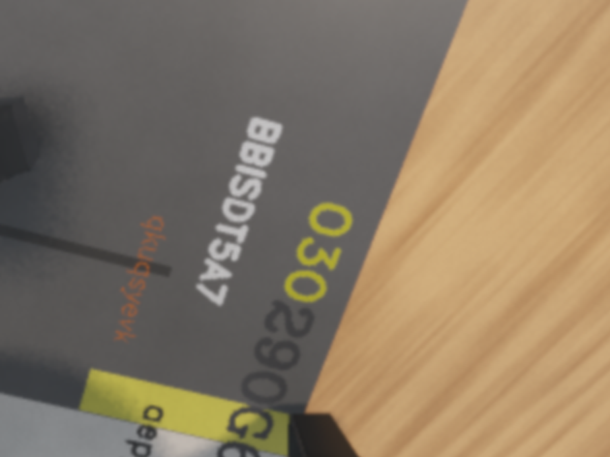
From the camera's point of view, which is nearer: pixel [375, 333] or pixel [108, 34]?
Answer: Pixel [108, 34].
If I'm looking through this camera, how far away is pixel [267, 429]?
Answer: 146 millimeters.
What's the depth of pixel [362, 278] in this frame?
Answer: 141 millimeters.
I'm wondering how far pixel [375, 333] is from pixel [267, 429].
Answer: 31 millimeters.
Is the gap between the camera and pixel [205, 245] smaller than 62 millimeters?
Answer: Nope.
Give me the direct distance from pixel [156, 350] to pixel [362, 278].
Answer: 45 millimeters.
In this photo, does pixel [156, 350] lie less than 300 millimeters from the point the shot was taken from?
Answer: Yep.
